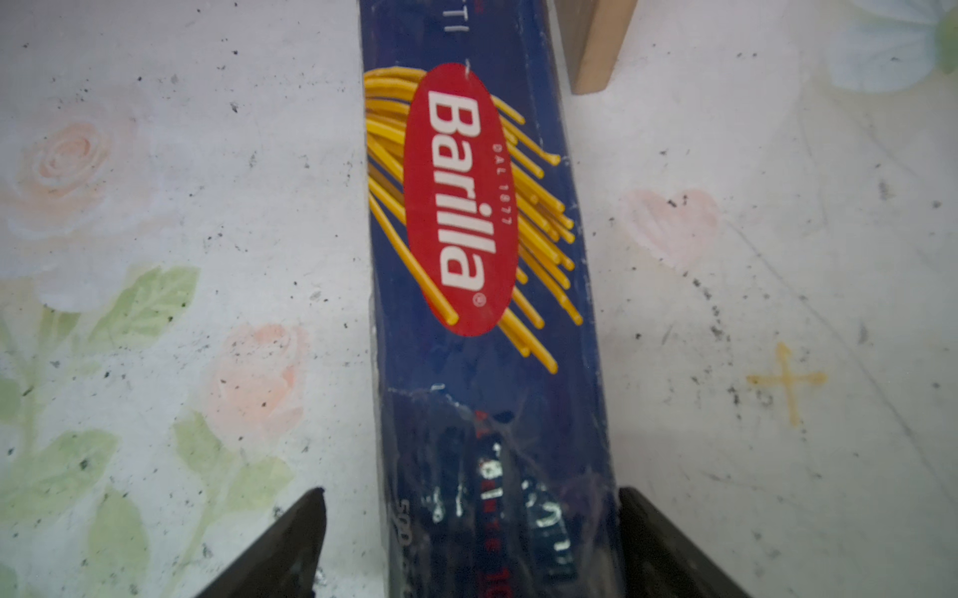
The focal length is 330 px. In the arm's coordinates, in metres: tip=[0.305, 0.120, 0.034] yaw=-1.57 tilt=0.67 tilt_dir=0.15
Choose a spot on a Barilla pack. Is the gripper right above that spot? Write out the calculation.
Barilla pack: at (497, 466)
Where the gripper would land: (466, 508)
Offset right in the picture ≈ 0.010 m
Offset up in the picture ≈ 0.014 m
Picture right, in the arm's axes = (cos(yaw), sin(yaw)) = (cos(-1.57), sin(-1.57)) = (0.001, -1.000)
Picture up, in the arm's axes = (-sin(yaw), cos(yaw)) = (1.000, 0.001)
Move = offset right · picture right + offset up · picture up = 0.010 · (0.001, -1.000) + 0.014 · (1.000, 0.001) = (0.014, -0.010) m
New position = tip + move = (0.305, 0.120) + (0.014, -0.010) = (0.319, 0.110) m
Distance to move = √(0.014² + (-0.010)²) = 0.017 m
Lined up (within 0.02 m)? 0.017 < 0.02, so yes
